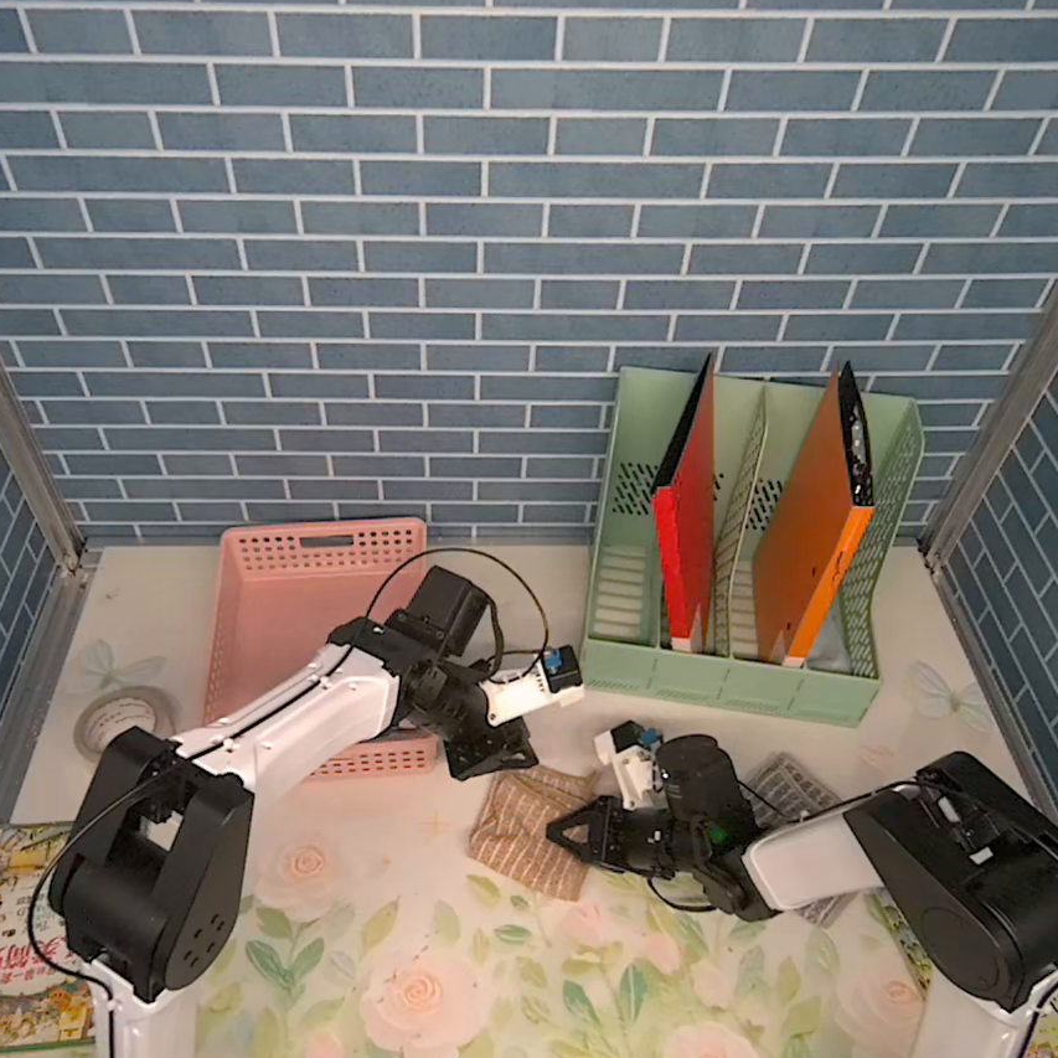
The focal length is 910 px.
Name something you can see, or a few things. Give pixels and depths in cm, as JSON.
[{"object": "red folder", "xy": [684, 489], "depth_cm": 88.8}, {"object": "orange folder", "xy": [809, 538], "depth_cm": 88.1}, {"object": "green file organizer rack", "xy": [759, 428], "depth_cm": 105.1}]
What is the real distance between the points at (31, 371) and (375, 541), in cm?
44.4
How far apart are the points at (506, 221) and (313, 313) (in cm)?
23.4
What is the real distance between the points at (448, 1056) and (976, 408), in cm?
96.0
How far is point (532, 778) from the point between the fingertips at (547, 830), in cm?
6.1
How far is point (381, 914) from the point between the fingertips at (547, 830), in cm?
19.0
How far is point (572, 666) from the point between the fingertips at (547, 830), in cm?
23.8
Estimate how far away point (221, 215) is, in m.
0.93
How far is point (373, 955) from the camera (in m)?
0.88
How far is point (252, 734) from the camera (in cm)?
55.9
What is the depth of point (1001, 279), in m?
0.99
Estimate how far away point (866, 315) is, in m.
1.01
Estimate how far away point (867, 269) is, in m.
0.97
